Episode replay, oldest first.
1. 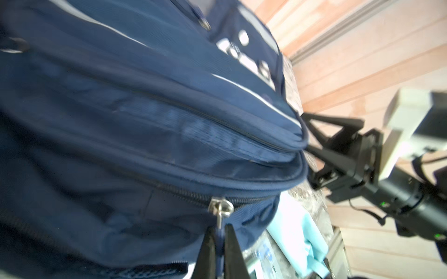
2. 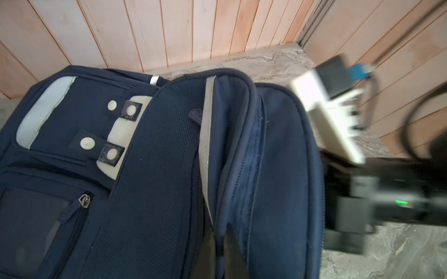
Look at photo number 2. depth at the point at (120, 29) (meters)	0.336
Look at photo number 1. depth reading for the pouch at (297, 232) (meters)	0.344
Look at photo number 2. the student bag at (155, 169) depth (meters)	0.162
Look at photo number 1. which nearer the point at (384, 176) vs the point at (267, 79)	point at (384, 176)
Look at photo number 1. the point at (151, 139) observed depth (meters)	0.087
